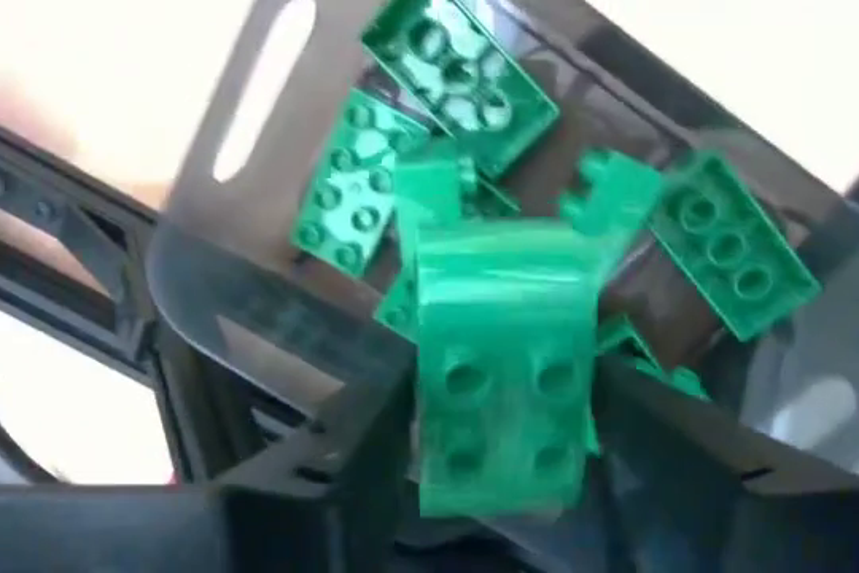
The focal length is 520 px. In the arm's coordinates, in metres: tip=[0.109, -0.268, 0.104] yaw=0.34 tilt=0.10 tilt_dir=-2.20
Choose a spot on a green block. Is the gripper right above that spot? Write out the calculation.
Green block: pixel (505, 382)
Spot straight below the gripper: (497, 381)
Error right in the image: about 0.002 m
Error up in the image: about 0.008 m
Image right, in the arm's axes = (cos(yaw), sin(yaw)) = (cos(0.34), sin(0.34)) = (0.943, 0.333)
Image up, in the arm's axes = (-sin(yaw), cos(yaw)) = (-0.333, 0.943)
Move = error right * image right + error up * image up = 0.002 * (0.943, 0.333) + 0.008 * (-0.333, 0.943) = (-0.001, 0.008) m
Target = tip + move = (0.109, -0.268) + (-0.001, 0.008) = (0.108, -0.260) m
Distance to move = sqrt((-0.001)^2 + 0.008^2) = 0.008 m
Lined up (within 0.02 m)? 0.008 < 0.02, so yes
